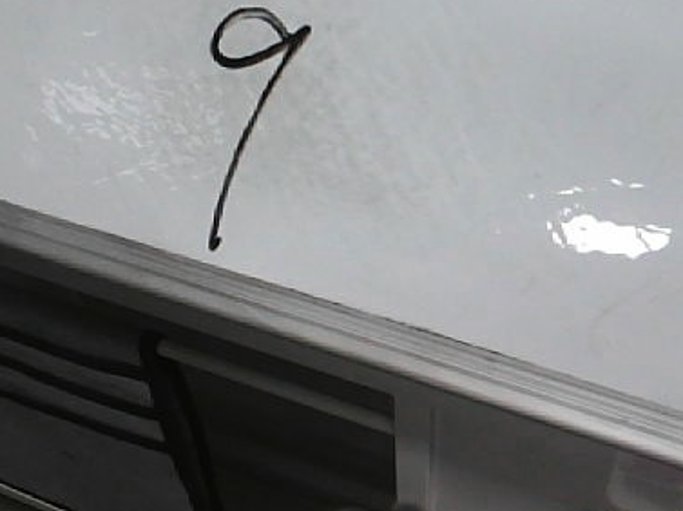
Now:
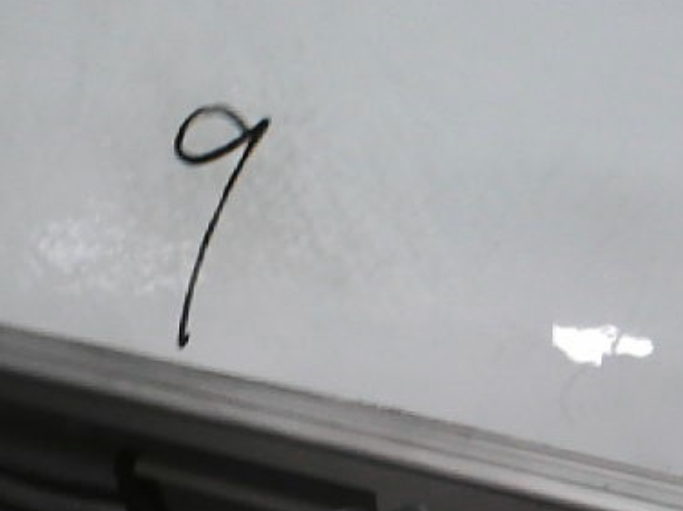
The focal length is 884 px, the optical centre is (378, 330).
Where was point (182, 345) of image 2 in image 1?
[213, 247]
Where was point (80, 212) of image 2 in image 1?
[112, 104]
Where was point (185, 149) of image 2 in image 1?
[222, 51]
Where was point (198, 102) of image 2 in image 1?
[236, 3]
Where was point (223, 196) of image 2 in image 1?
[260, 102]
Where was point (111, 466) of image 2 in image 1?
[134, 346]
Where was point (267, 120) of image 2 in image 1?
[307, 27]
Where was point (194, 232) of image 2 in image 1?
[229, 137]
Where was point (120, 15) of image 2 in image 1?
out of view
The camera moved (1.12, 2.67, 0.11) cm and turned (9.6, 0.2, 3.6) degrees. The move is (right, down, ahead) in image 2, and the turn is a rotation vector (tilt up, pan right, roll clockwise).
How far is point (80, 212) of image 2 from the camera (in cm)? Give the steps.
Match in image 1: (112, 104)
Lens distortion: small
With the camera's turn undone = (112, 104) rotated by (-9.6, -0.2, -3.6) degrees = (107, 273)
Disparity in y = 273 - 212 = 61 px
Pixels from centre = 273 - 330 = -57 px
Depth = (focal length · move down - pixels from centre · move ahead) / disparity = (884 · 2.67 - (-57) · 0.11) / 61 = (2360.28 - (-6.27)) / 61 = 2366.55 / 61 = 38.8 cm
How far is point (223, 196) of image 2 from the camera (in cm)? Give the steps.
Match in image 1: (260, 102)
Lens distortion: small
With the camera's turn undone = (260, 102) rotated by (-9.6, -0.2, -3.6) degrees = (251, 262)
Disparity in y = 262 - 196 = 66 px
Pixels from centre = 262 - 330 = -68 px
Depth = (focal length · move down - pixels from centre · move ahead) / disparity = (884 · 2.67 - (-68) · 0.11) / 66 = (2360.28 - (-7.48)) / 66 = 2367.76 / 66 = 35.9 cm
